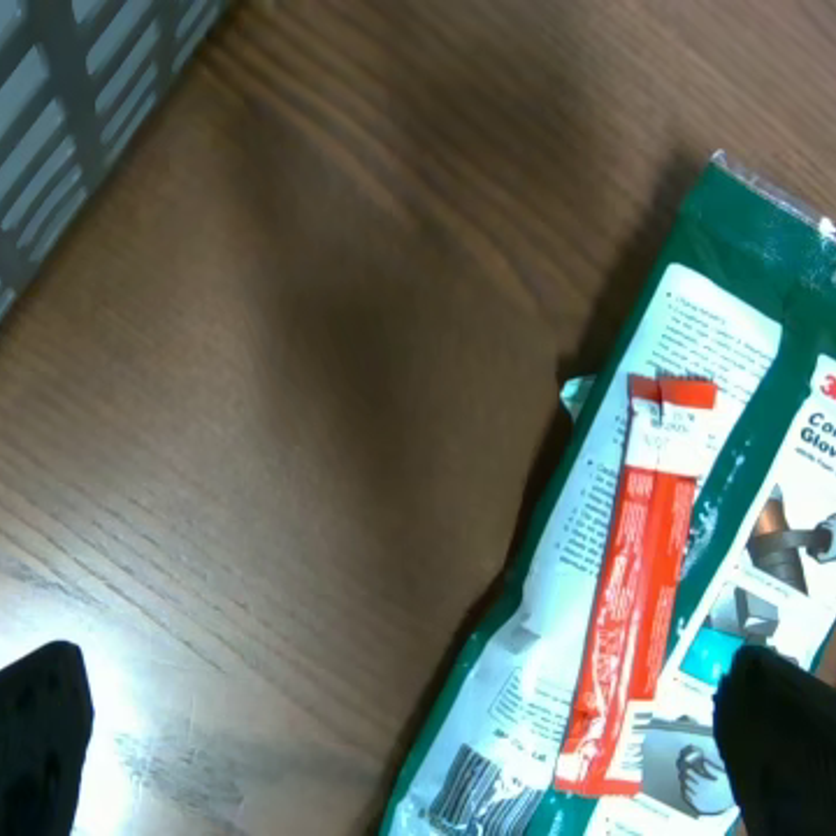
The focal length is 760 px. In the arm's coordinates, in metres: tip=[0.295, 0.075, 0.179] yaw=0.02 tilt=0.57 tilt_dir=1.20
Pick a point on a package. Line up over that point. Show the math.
Package: at (781, 314)
Where the gripper would land: (272, 543)
Error right in the image ≈ 0.179 m
Error up in the image ≈ 0.085 m
Image right, in the arm's axes = (cos(yaw), sin(yaw)) = (cos(0.02), sin(0.02)) = (1.000, 0.020)
Image up, in the arm's axes = (-sin(yaw), cos(yaw)) = (-0.020, 1.000)
Move = error right · image right + error up · image up = 0.179 · (1.000, 0.020) + 0.085 · (-0.020, 1.000) = (0.177, 0.089) m
New position = tip + move = (0.295, 0.075) + (0.177, 0.089) = (0.472, 0.164) m
Distance to move = √(0.177² + 0.089²) = 0.198 m
Lined up to begin with (within 0.02 m)? 0.198 ≥ 0.02, so no
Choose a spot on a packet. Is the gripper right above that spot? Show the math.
Packet: at (667, 440)
Where the gripper would land: (272, 543)
Error right in the image ≈ 0.135 m
Error up in the image ≈ 0.038 m
Image right, in the arm's axes = (cos(yaw), sin(yaw)) = (cos(0.02), sin(0.02)) = (1.000, 0.020)
Image up, in the arm's axes = (-sin(yaw), cos(yaw)) = (-0.020, 1.000)
Move = error right · image right + error up · image up = 0.135 · (1.000, 0.020) + 0.038 · (-0.020, 1.000) = (0.134, 0.041) m
New position = tip + move = (0.295, 0.075) + (0.134, 0.041) = (0.429, 0.116) m
Distance to move = √(0.134² + 0.041²) = 0.140 m
Lined up (within 0.02 m)? 0.140 ≥ 0.02, so no
